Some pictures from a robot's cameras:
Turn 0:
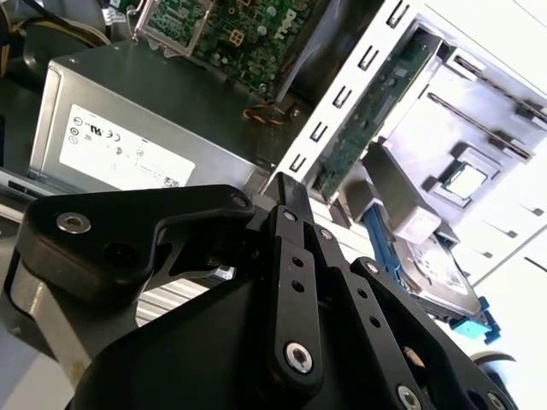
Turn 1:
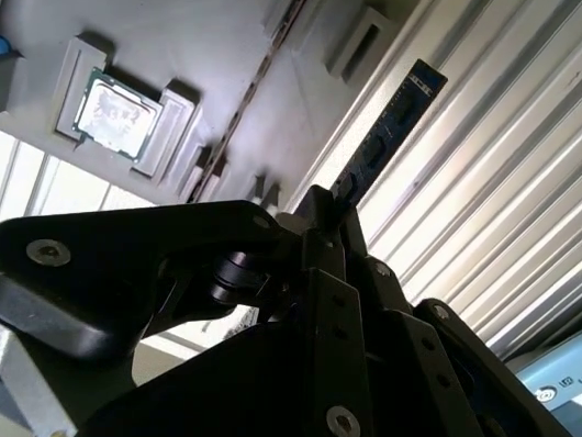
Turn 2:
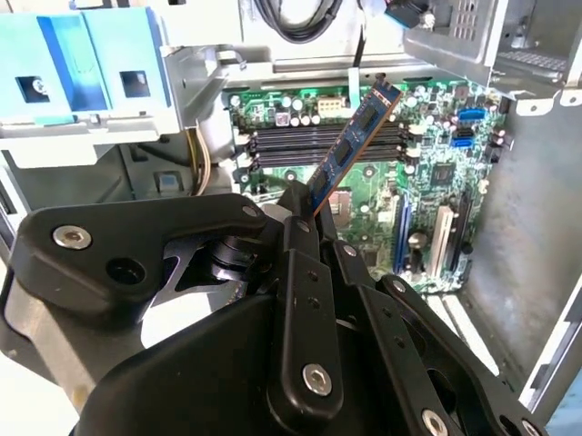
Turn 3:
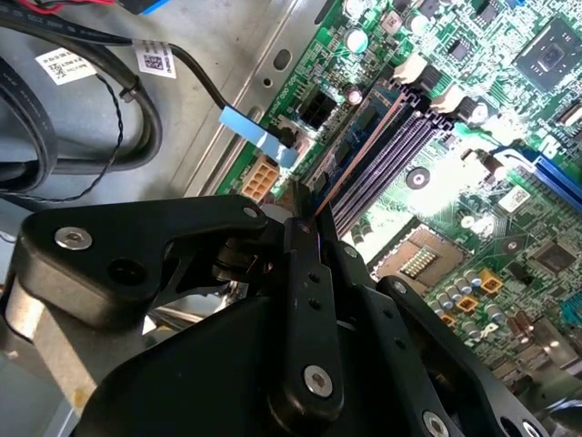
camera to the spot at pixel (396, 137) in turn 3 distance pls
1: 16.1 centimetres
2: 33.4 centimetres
1
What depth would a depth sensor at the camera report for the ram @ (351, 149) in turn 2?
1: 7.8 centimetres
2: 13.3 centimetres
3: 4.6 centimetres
2
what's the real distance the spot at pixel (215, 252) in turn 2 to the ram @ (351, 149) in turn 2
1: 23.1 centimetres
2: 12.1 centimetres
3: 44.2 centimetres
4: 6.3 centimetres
4
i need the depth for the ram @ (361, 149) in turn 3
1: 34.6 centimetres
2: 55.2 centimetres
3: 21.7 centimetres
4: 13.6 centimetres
4
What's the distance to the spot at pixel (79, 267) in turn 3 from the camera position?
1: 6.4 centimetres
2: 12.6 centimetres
1
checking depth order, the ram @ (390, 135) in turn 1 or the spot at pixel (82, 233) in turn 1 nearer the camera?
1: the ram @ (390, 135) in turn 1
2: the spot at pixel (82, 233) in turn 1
2
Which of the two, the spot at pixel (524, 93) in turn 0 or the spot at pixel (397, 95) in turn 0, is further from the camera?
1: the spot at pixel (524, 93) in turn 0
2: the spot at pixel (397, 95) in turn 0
1
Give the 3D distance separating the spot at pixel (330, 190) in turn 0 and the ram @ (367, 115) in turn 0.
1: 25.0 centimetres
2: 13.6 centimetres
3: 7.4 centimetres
3
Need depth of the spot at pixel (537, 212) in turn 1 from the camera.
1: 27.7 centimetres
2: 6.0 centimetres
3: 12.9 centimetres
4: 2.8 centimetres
1
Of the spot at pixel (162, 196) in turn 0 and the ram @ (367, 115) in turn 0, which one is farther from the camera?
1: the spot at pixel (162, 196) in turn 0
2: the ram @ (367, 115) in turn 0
2
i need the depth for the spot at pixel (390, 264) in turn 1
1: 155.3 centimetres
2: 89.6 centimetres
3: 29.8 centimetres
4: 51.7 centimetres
3
